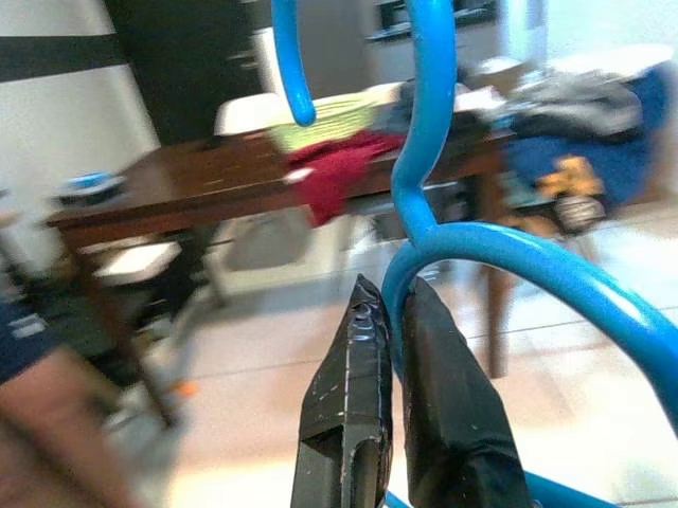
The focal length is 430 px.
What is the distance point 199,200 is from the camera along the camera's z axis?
2.833 feet

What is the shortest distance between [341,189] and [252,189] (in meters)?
0.17

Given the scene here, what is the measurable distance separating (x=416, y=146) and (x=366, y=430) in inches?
2.19

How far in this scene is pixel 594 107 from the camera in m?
0.89

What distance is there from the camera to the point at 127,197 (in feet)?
3.13

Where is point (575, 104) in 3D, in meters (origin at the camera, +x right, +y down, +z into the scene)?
(0.488, -0.310, 0.898)

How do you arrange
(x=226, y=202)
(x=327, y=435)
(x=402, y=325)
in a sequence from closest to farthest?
(x=327, y=435) < (x=402, y=325) < (x=226, y=202)

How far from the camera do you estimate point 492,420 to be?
2.58 inches

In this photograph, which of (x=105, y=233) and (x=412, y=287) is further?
(x=105, y=233)

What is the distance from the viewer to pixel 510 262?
67 millimetres

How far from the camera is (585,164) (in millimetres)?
914

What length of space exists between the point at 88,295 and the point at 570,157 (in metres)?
1.10

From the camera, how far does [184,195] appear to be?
0.88m

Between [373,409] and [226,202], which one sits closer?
[373,409]

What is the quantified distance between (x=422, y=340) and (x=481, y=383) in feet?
0.04

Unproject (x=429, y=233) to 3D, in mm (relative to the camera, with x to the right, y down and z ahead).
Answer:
(17, -4, 84)

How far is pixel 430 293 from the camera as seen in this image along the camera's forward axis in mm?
98
